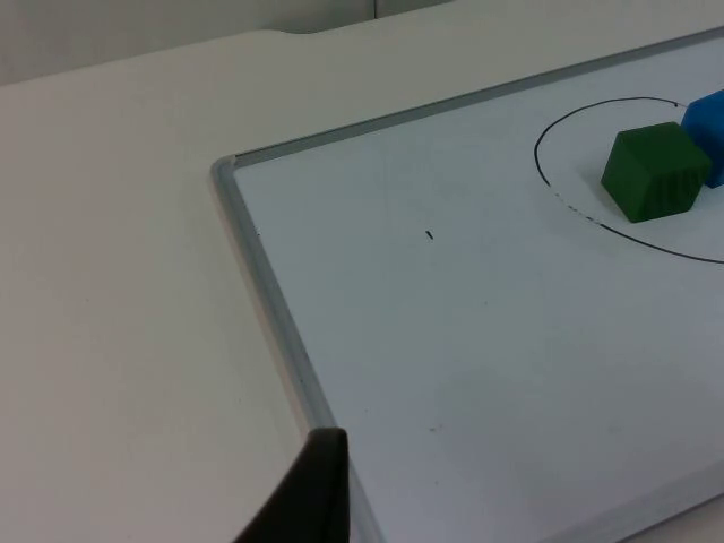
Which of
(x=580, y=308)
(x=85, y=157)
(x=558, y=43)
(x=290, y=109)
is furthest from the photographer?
(x=558, y=43)

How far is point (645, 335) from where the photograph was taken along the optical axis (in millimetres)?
461

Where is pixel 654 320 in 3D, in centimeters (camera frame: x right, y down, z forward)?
(19.3, 2.5, 46.8)

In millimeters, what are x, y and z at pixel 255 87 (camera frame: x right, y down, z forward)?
(-106, -188, 665)

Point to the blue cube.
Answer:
(707, 126)

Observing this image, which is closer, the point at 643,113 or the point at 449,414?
the point at 449,414

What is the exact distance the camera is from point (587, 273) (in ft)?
1.631

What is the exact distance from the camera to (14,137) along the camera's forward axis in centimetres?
61.8

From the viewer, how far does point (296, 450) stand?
0.412 meters

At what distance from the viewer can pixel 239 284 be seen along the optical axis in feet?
1.639

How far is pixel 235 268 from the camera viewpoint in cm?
51.0

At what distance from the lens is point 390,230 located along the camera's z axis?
53.0cm

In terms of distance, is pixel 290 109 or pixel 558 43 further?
pixel 558 43

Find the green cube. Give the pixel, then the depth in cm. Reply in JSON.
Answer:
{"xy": [655, 170], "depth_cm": 49.3}

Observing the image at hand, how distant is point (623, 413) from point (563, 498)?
0.070 m

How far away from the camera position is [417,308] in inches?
18.90

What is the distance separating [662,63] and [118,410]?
0.574 metres

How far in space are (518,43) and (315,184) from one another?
29.0cm

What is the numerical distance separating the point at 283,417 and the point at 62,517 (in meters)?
0.132
